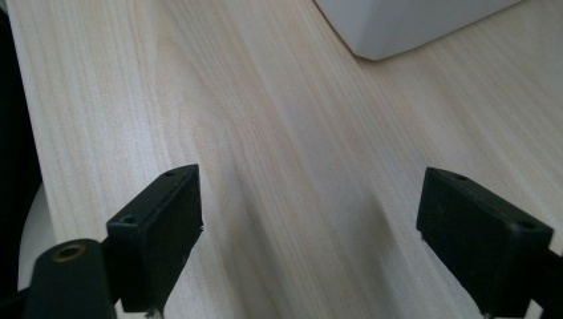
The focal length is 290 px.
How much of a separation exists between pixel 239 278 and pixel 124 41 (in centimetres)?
12.6

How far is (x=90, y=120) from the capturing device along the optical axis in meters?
0.131

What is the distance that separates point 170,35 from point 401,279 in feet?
0.504

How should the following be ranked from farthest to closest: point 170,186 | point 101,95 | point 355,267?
point 101,95 > point 355,267 > point 170,186

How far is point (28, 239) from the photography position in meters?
0.179

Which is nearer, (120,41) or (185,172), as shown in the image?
(185,172)

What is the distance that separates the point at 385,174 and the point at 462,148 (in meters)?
0.038

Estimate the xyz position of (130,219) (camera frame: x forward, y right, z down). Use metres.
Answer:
(0.062, -0.033, 0.013)

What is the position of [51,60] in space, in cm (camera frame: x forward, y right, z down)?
(14.0, -11.2, -4.8)

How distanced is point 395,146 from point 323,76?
4.7 centimetres

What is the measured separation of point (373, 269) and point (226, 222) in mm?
62

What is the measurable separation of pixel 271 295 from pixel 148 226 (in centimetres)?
6.6

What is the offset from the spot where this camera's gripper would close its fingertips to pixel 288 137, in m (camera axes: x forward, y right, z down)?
(0.017, -0.005, -0.016)

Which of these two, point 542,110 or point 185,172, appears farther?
point 542,110

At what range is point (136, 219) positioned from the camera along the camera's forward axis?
0.062 metres

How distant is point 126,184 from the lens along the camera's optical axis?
0.122 metres

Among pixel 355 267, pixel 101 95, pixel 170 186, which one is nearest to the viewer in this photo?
pixel 170 186

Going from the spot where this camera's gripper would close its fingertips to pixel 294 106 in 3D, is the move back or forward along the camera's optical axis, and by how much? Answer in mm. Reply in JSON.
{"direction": "forward", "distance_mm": 21}

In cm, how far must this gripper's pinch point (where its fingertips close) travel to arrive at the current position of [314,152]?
1.8

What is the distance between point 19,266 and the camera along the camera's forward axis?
0.175m

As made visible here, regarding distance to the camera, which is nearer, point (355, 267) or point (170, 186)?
point (170, 186)

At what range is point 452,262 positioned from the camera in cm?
7.7

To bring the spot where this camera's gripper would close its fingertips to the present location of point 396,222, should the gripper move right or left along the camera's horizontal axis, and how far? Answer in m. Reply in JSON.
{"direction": "right", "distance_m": 0.039}

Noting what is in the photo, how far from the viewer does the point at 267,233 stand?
117 mm

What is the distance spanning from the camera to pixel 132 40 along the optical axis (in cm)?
14.4

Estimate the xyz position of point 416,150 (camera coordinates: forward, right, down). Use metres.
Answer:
(0.127, 0.060, -0.004)

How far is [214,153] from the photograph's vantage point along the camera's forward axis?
12.7 centimetres
